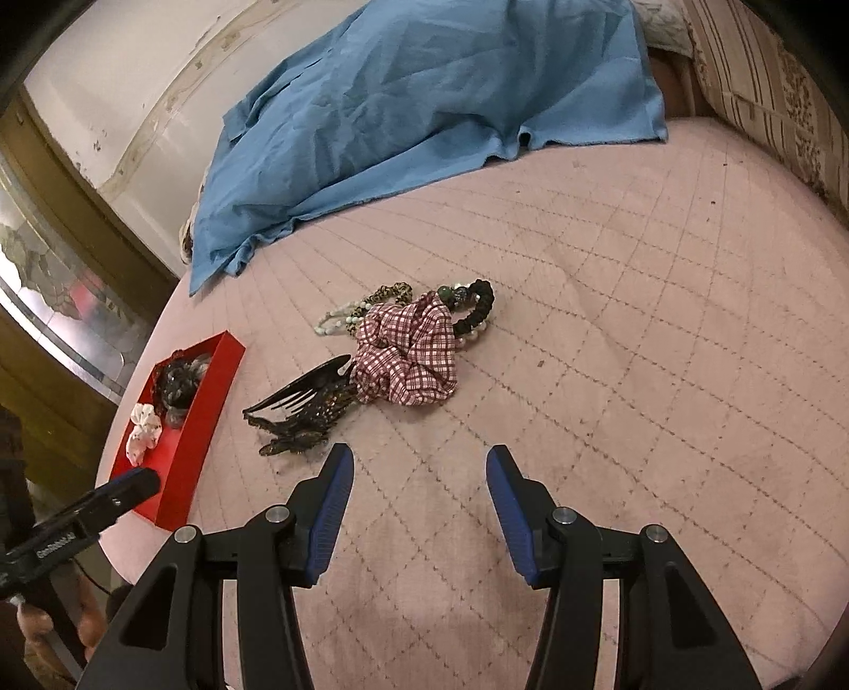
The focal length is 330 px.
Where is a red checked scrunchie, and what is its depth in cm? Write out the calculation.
Pixel: (409, 356)
Edge pixels: (400, 305), (405, 405)
Apparent span = sqrt((405 - 400)**2 + (405 - 305)**2) = 100 px
Actual span ~ 6.6 cm
Distance = focal length * actual span / apparent span = 330 * 6.6 / 100 = 21.8 cm
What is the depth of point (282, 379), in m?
0.291
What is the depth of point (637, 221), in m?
0.212
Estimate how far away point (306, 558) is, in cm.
6.3
